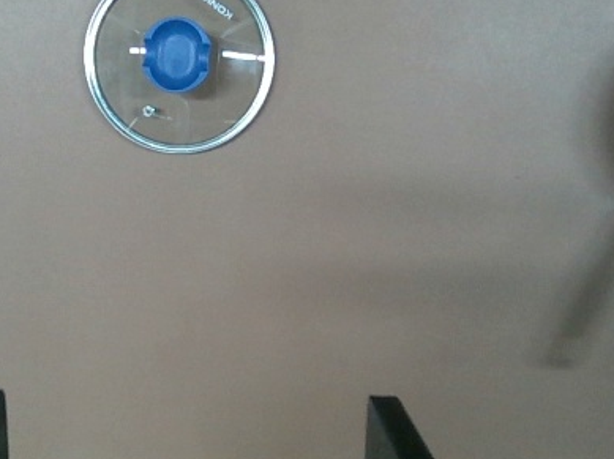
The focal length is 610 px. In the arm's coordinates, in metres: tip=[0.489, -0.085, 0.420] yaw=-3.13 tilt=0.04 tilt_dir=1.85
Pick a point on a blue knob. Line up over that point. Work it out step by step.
Blue knob: at (177, 43)
Going straight down, the gripper lands at: (210, 206)
Error right in the image ≈ -0.024 m
Error up in the image ≈ 0.146 m
Image right, in the arm's axes = (cos(yaw), sin(yaw)) = (cos(-3.13), sin(-3.13)) = (-1.000, -0.012)
Image up, in the arm's axes = (-sin(yaw), cos(yaw)) = (0.012, -1.000)
Move = error right × image right + error up × image up = -0.024 × (-1.000, -0.012) + 0.146 × (0.012, -1.000) = (0.026, -0.146) m
Goal = tip + move = (0.489, -0.085) + (0.026, -0.146) = (0.515, -0.231) m
Distance to move = √(0.026² + (-0.146)²) = 0.148 m
Lined up before the move (within 0.02 m)? 0.148 ≥ 0.02, so no
